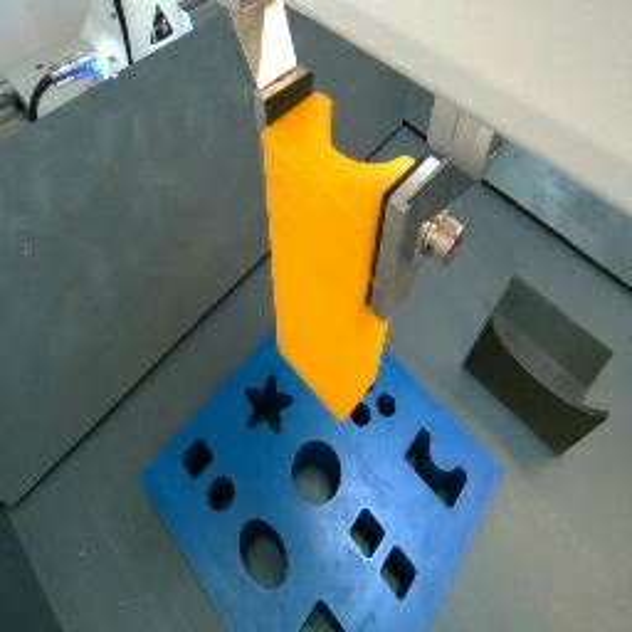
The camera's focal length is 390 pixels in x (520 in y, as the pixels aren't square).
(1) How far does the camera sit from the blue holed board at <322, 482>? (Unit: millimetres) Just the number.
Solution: 377
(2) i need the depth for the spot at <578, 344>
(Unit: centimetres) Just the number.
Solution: 43.4
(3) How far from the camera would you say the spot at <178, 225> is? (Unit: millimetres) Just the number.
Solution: 428
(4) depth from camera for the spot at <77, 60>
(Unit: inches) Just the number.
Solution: 21.7
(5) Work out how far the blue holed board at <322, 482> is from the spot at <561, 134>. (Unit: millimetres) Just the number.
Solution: 347
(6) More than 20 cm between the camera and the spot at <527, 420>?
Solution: Yes
